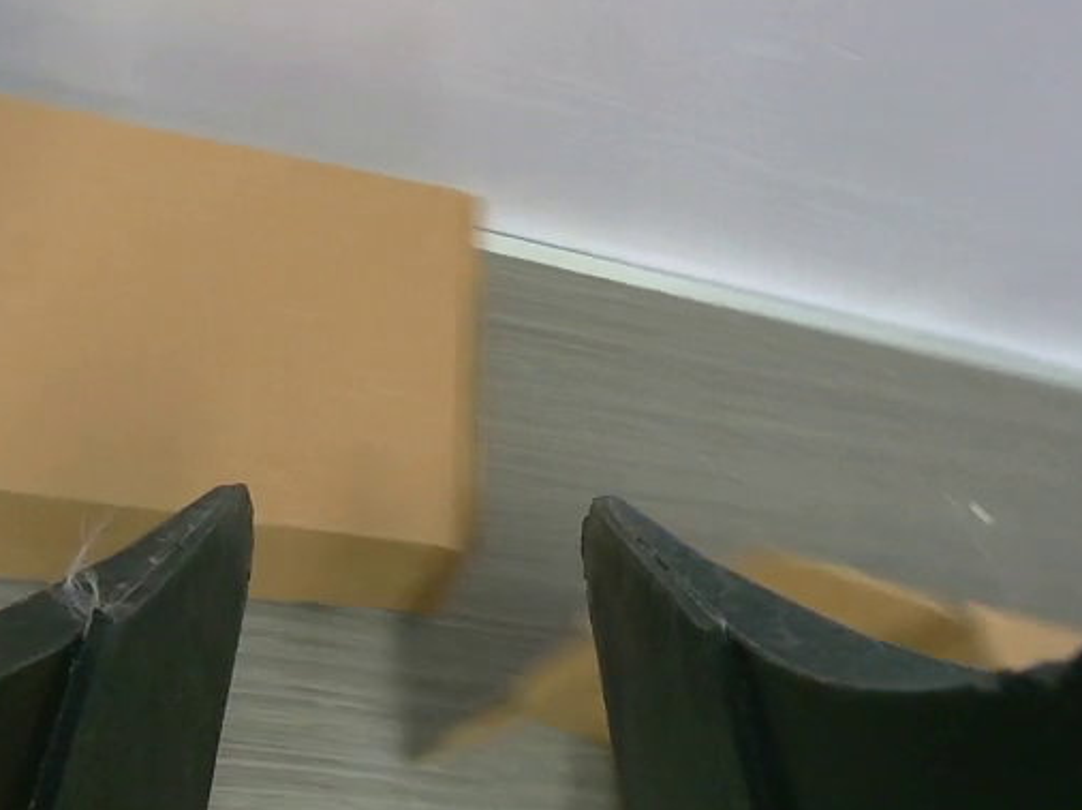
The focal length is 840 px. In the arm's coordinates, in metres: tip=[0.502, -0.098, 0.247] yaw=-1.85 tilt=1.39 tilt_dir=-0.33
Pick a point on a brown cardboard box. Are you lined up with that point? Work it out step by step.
Brown cardboard box: at (82, 321)
Where the gripper would land if lowered straight down: (271, 706)
Offset right in the picture ≈ -0.093 m
Offset up in the picture ≈ 0.132 m
Picture right, in the arm's axes = (cos(yaw), sin(yaw)) = (cos(-1.85), sin(-1.85)) = (-0.276, -0.961)
Picture up, in the arm's axes = (-sin(yaw), cos(yaw)) = (0.961, -0.276)
Move = offset right · picture right + offset up · picture up = -0.093 · (-0.276, -0.961) + 0.132 · (0.961, -0.276) = (0.153, 0.053) m
Target = tip + move = (0.502, -0.098) + (0.153, 0.053) = (0.655, -0.045) m
Length of the move = √(0.153² + 0.053²) = 0.162 m
Lined up (within 0.02 m)? 0.162 ≥ 0.02, so no
